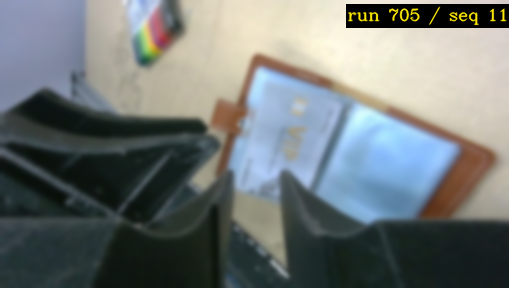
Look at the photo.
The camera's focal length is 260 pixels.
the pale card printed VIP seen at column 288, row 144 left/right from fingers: 0.9 inches to the right
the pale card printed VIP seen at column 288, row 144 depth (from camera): 7.3 inches
